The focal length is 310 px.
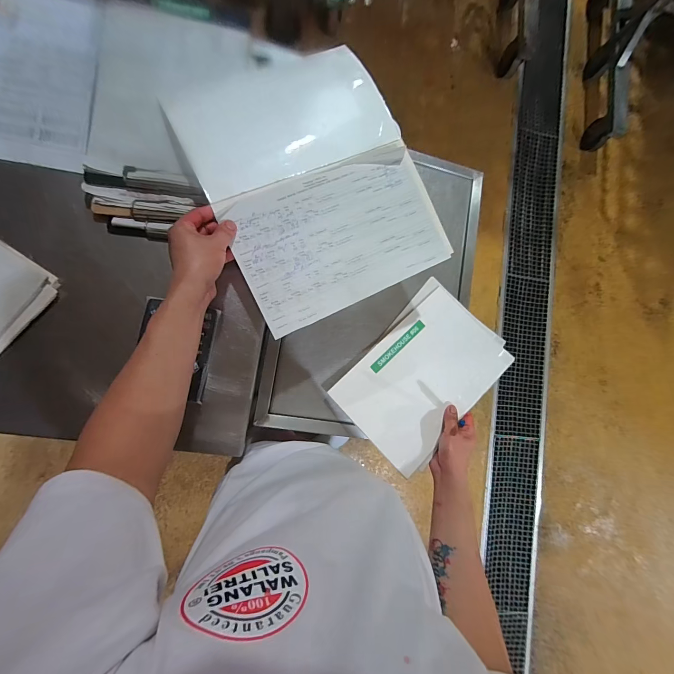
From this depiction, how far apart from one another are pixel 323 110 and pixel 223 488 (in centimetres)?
61.9

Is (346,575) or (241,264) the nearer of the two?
(346,575)

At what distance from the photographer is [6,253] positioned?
462mm

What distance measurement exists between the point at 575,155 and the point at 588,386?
129.7 centimetres

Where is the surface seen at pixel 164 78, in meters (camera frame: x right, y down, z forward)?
(-0.271, -0.407, 0.488)

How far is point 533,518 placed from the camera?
1599mm

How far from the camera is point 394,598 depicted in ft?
0.765

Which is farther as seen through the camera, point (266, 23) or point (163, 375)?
point (266, 23)

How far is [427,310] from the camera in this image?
25.96 inches

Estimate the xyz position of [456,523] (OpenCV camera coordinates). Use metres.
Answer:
(0.185, 0.288, 0.479)

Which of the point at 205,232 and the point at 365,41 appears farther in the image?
the point at 365,41

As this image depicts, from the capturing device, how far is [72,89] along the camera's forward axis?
493mm

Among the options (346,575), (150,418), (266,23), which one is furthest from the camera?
(266,23)

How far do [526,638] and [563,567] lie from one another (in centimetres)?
38.3

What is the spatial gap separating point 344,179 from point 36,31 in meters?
0.542

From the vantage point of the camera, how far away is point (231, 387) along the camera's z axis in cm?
50.2

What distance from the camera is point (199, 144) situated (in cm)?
48.1

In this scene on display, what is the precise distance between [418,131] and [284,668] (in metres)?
2.092

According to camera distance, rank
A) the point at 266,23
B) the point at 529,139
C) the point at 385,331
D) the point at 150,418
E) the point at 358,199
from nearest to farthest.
the point at 150,418 → the point at 358,199 → the point at 385,331 → the point at 266,23 → the point at 529,139

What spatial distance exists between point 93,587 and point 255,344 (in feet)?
1.155

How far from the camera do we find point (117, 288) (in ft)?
1.579

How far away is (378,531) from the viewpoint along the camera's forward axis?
29.8 centimetres

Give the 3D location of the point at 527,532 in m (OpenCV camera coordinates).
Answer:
(0.983, 1.005, 1.600)
